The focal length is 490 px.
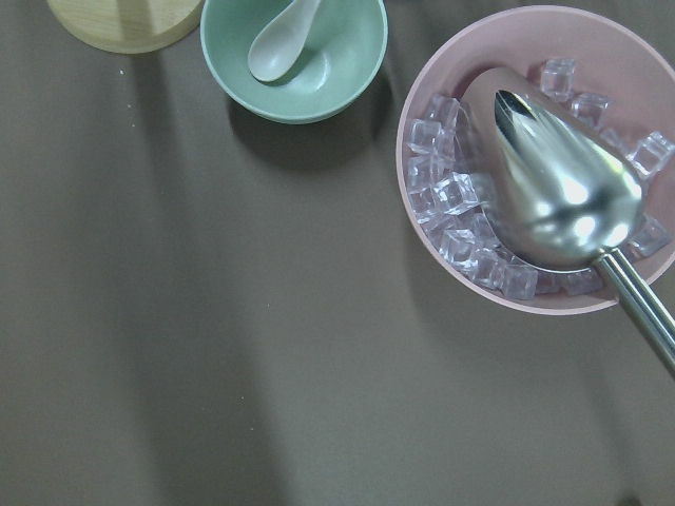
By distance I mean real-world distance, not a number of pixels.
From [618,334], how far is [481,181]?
7.09 inches

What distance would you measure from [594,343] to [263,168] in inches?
11.96

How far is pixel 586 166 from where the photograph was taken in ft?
0.999

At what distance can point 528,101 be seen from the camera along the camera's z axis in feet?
1.088

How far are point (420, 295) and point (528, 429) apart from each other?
0.135 meters

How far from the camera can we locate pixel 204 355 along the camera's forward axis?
1.263 ft

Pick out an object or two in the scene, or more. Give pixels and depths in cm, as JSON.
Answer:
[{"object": "scoop", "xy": [526, 158], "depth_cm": 32.0}]

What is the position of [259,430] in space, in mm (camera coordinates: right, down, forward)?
(-62, 140, 381)

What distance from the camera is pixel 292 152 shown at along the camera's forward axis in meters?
0.402

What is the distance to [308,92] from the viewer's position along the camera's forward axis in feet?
1.323

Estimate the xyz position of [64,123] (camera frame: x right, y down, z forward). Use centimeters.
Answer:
(-22.5, -10.5, 39.9)

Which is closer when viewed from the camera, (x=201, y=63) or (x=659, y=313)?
(x=659, y=313)

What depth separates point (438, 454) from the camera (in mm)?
382

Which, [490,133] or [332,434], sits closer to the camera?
[490,133]

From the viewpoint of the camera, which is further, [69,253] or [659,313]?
[69,253]

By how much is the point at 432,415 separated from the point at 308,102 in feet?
0.887

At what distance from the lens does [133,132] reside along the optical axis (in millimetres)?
400

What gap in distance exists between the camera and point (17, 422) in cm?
37.6
